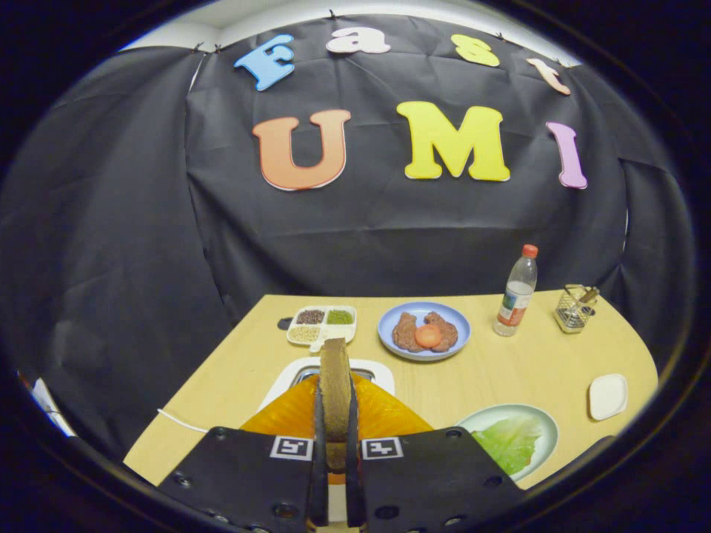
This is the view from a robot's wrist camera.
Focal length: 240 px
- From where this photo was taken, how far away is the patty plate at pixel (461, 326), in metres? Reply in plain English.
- Roughly 0.494 m from the viewpoint.
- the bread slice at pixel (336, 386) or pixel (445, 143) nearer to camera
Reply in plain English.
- The bread slice at pixel (336, 386).
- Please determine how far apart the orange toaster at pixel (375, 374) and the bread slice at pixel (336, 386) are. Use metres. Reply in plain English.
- Somewhere around 0.120 m.
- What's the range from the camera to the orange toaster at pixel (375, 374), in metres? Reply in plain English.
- Approximately 0.215 m.
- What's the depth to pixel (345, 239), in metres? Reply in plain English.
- 0.759 m, roughly.
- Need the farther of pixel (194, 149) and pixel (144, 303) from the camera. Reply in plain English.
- Pixel (194, 149) is further away.
